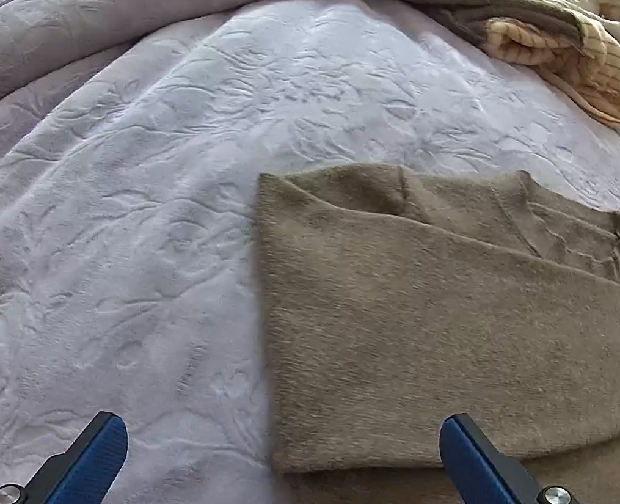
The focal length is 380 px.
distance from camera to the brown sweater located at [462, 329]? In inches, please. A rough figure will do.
I'd estimate 7 inches.
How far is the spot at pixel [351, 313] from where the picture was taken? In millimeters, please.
About 169 millimeters.
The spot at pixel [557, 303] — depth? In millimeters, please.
It's about 196 millimeters away.
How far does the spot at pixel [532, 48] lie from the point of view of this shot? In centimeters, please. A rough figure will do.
36 centimeters or so.
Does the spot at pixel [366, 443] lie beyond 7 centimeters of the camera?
yes
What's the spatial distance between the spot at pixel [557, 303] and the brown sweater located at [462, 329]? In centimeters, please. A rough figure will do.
I'd say 8 centimeters.
